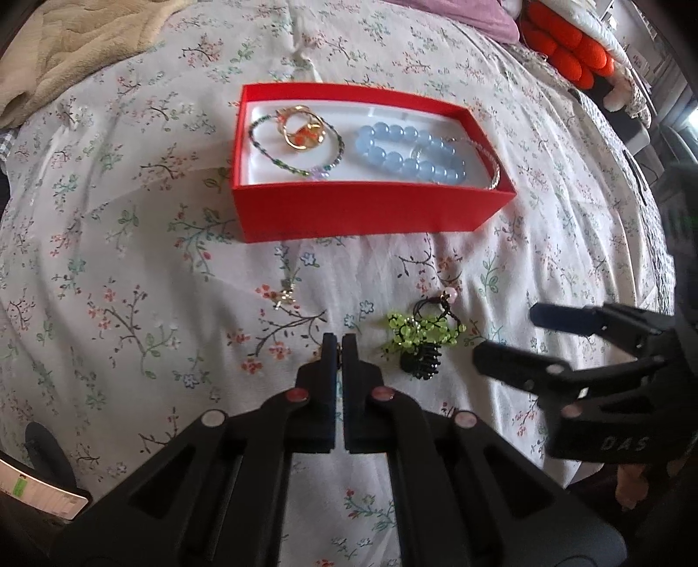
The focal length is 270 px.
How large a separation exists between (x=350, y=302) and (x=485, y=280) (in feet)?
0.361

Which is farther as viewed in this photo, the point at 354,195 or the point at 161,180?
the point at 161,180

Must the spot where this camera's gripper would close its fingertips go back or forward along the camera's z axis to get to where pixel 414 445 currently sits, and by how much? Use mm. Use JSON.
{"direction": "back", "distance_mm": 75}

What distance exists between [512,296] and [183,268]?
9.61 inches

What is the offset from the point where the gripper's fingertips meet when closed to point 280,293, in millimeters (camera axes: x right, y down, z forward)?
(-34, -24, 27)

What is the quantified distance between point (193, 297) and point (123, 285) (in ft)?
0.196

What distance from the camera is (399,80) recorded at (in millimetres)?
247

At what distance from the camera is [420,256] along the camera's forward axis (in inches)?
7.20

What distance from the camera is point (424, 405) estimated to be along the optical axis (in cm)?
15.0

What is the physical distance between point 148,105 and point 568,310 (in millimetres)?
407

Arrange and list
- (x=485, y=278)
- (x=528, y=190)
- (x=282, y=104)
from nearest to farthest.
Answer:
1. (x=282, y=104)
2. (x=485, y=278)
3. (x=528, y=190)

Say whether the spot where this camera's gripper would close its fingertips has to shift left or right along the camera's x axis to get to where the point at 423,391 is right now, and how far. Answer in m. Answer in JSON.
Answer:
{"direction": "right", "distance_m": 0.055}

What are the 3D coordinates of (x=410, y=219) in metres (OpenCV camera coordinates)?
(0.047, -0.036, 0.168)

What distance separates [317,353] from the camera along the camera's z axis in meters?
0.152

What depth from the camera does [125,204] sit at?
0.153m

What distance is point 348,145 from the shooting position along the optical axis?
15.9cm

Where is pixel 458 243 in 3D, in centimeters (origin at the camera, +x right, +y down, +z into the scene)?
(9.4, -2.5, 19.4)

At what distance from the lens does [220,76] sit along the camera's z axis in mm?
203

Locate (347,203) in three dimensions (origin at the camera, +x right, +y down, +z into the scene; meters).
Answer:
(0.005, -0.038, 0.139)

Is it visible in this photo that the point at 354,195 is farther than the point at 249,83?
No

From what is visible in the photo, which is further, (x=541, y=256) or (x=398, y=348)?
(x=541, y=256)

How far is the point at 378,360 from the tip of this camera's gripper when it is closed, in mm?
42

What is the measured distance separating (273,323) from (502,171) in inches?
7.36

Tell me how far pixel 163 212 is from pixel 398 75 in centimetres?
29.3

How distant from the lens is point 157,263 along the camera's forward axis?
0.147 metres

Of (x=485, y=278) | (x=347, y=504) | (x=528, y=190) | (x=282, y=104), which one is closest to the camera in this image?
(x=347, y=504)

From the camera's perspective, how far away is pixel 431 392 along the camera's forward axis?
154mm
